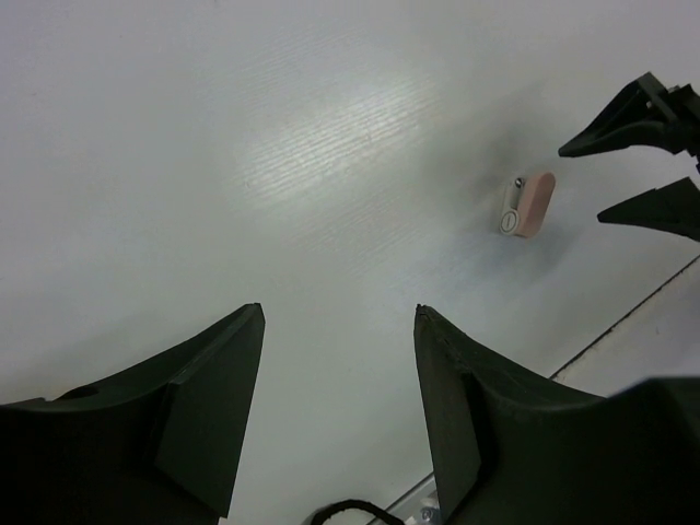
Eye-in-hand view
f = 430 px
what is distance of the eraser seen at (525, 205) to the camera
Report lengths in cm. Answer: About 40.8 centimetres from the camera.
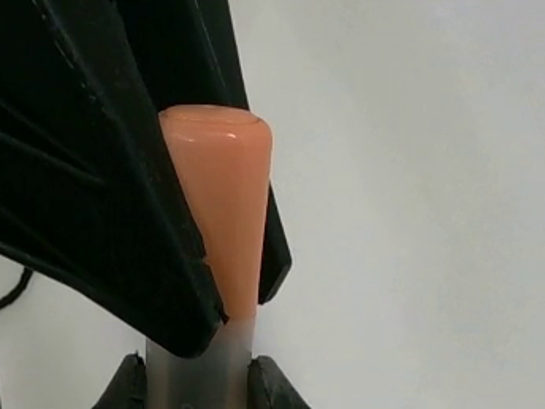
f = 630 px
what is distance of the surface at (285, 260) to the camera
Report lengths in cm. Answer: About 14.4 centimetres from the camera.
